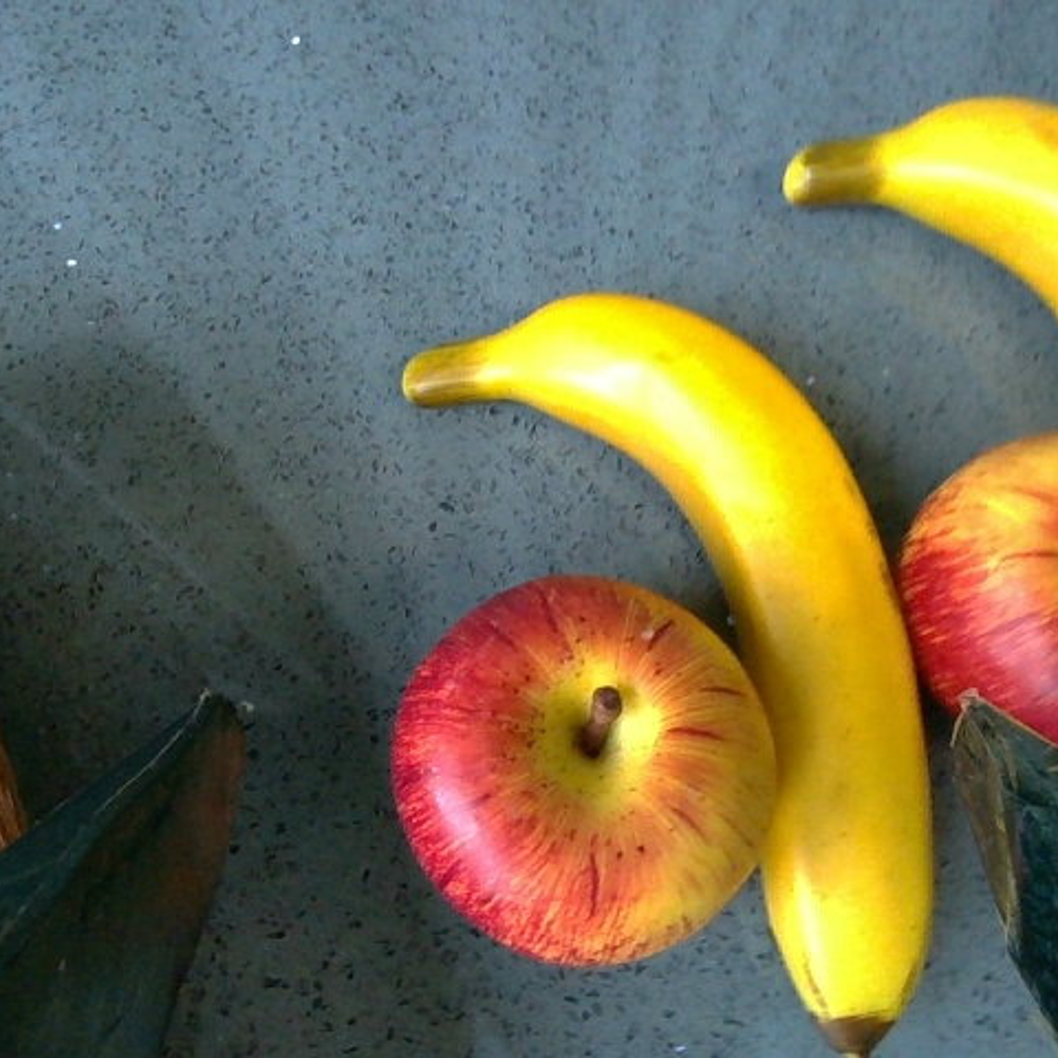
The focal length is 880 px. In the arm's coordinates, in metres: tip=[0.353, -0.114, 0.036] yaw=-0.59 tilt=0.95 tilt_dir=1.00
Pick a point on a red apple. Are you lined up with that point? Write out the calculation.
Red apple: pixel (587, 750)
Spot straight below the gripper: (562, 796)
Gap right in the picture ≈ 0.005 m
Gap up in the picture ≈ 0.011 m
Picture right, in the arm's axes = (cos(yaw), sin(yaw)) = (cos(-0.59), sin(-0.59)) = (0.831, -0.556)
Picture up, in the arm's axes = (-sin(yaw), cos(yaw)) = (0.556, 0.831)
Move = gap right × picture right + gap up × picture up = 0.005 × (0.831, -0.556) + 0.011 × (0.556, 0.831) = (0.010, 0.006) m
New position = tip + move = (0.353, -0.114) + (0.010, 0.006) = (0.363, -0.108) m
Length of the move = √(0.010² + 0.006²) = 0.012 m
Lined up (within 0.02 m)? 0.012 < 0.02, so yes
